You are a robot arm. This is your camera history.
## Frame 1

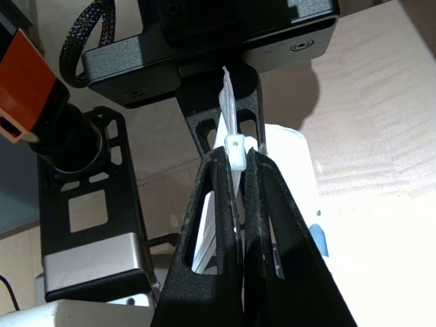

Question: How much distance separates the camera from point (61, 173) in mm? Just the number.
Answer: 560

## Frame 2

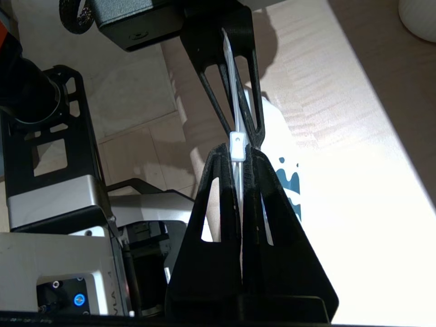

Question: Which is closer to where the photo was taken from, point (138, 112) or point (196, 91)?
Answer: point (196, 91)

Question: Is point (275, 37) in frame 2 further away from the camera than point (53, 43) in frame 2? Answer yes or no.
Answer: No

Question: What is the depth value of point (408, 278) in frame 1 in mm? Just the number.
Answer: 299

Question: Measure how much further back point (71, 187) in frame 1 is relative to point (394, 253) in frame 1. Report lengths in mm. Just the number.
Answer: 258

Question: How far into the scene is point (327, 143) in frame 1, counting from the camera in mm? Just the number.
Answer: 360

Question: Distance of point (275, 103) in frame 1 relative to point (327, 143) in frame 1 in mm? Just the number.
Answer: 68

